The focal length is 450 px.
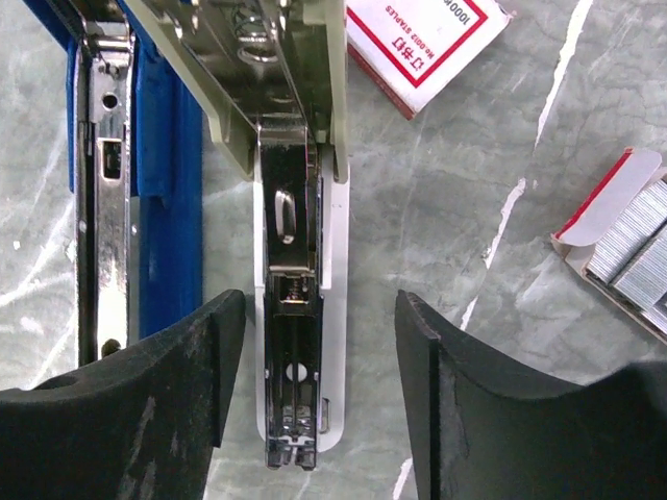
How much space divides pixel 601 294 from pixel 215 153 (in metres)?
0.136

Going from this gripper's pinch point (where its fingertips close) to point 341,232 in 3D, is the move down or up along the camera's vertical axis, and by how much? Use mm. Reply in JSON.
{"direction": "up", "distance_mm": 23}

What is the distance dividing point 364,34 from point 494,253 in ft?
0.260

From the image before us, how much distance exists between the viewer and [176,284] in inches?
5.67

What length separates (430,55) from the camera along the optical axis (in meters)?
0.125

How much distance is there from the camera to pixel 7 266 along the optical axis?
158 millimetres

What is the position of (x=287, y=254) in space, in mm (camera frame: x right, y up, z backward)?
(-12, -1, -117)

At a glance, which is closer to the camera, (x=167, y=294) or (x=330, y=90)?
(x=330, y=90)

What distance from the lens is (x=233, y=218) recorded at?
151 mm

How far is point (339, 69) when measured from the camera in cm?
7.6

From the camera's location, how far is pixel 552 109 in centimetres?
14.1

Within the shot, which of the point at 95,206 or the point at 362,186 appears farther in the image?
the point at 362,186

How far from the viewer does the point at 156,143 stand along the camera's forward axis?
127 millimetres

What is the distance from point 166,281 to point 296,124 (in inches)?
2.84

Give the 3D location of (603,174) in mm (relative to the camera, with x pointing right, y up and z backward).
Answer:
(87, 24, -143)

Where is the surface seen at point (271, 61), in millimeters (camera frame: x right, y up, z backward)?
(-10, 32, -76)

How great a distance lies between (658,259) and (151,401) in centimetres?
14.8

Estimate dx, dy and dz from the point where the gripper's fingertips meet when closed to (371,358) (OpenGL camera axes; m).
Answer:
(0.018, -0.020, -0.008)

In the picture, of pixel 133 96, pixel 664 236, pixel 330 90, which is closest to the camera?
pixel 330 90

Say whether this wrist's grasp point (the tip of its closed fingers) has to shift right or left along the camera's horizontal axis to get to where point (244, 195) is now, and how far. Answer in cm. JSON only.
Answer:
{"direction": "left", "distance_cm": 2.5}

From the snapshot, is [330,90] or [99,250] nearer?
[330,90]

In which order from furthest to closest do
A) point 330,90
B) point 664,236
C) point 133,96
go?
point 664,236
point 133,96
point 330,90

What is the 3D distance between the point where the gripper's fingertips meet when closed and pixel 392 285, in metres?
0.025

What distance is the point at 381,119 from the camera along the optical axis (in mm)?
144

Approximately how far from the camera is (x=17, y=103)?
0.148m

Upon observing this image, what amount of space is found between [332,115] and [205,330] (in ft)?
0.199
